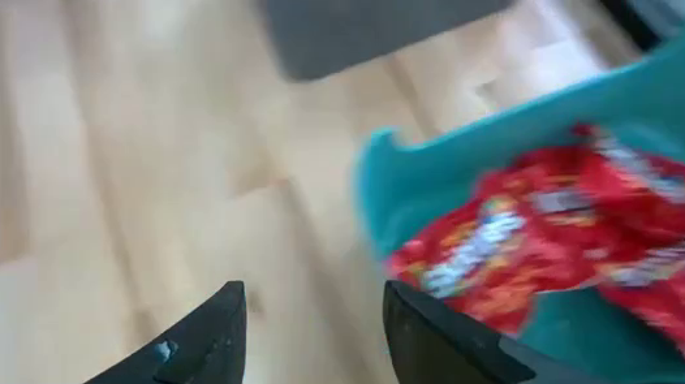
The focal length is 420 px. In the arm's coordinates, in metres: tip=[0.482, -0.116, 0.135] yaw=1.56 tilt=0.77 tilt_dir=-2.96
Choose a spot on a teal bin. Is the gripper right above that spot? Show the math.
Teal bin: pixel (642, 99)
Where the gripper would land: (349, 357)
Gap right in the picture ≈ 0.160 m
Gap up in the picture ≈ 0.125 m
Picture right, in the arm's axes = (cos(yaw), sin(yaw)) = (cos(1.56), sin(1.56)) = (0.011, 1.000)
Picture up, in the arm's axes = (-sin(yaw), cos(yaw)) = (-1.000, 0.011)
Move = gap right × picture right + gap up × picture up = 0.160 × (0.011, 1.000) + 0.125 × (-1.000, 0.011) = (-0.123, 0.161) m
Target = tip + move = (0.482, -0.116) + (-0.123, 0.161) = (0.359, 0.045) m
Distance to move = √((-0.123)² + 0.161²) = 0.203 m
Lined up (within 0.02 m)? 0.203 ≥ 0.02, so no
